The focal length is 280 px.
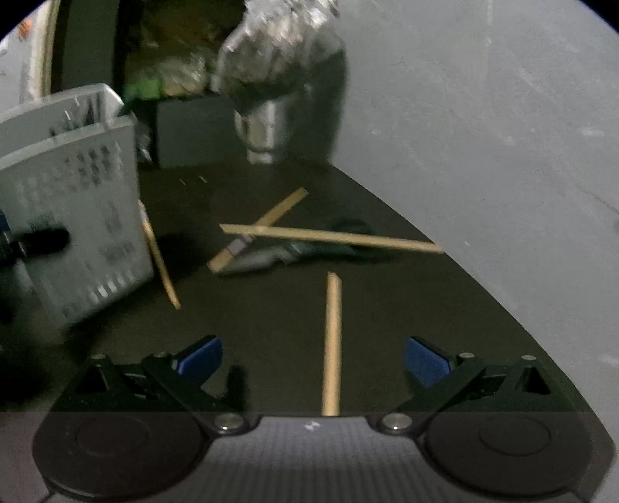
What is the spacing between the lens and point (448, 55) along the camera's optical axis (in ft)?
0.800

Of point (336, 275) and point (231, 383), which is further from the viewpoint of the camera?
point (336, 275)

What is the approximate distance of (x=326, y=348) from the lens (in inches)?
7.51

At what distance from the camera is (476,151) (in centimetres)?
25.3

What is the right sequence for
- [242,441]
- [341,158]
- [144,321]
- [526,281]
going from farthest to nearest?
1. [341,158]
2. [526,281]
3. [144,321]
4. [242,441]

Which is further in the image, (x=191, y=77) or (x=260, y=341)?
(x=191, y=77)

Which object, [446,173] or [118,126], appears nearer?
[118,126]

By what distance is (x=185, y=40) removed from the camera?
50.33 inches

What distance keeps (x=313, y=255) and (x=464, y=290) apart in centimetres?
15.7

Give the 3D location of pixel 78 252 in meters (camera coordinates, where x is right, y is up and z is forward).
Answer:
(-0.168, 0.012, 0.153)

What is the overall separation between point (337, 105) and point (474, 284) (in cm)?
46.6

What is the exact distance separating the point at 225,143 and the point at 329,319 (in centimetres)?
108.3

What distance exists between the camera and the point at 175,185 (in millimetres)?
420

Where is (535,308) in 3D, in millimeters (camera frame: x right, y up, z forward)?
(207, -37, 208)

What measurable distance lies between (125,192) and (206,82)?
188.2cm

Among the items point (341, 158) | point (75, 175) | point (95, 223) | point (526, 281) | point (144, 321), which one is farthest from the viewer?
point (341, 158)

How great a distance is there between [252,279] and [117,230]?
0.123 m

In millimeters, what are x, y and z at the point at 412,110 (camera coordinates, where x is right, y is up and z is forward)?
(134, 217, 336)

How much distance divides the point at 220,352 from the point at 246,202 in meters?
0.294

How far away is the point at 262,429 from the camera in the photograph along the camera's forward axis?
52 mm

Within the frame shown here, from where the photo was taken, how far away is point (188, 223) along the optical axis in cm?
31.7

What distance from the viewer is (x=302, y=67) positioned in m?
0.424

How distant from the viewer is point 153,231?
296mm
